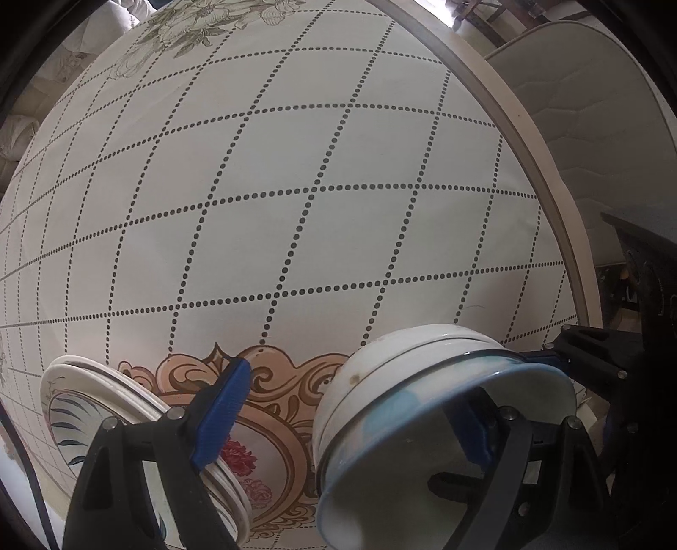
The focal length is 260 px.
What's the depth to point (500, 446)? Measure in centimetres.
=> 5.9
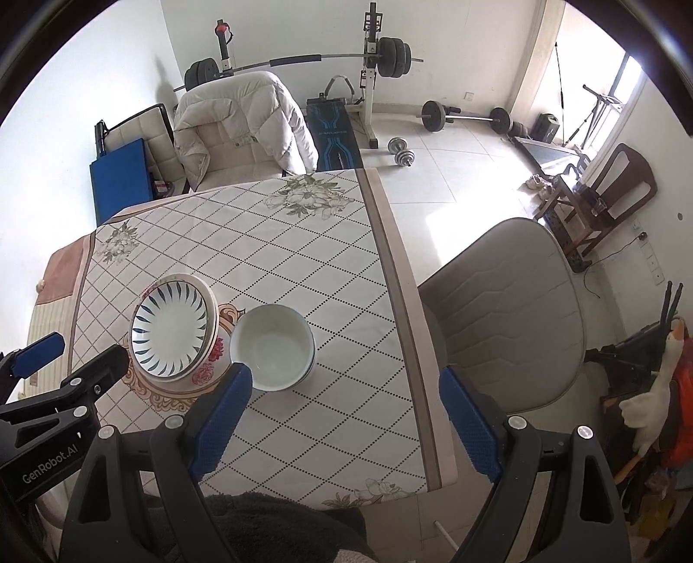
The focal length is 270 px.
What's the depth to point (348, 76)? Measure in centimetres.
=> 154.3
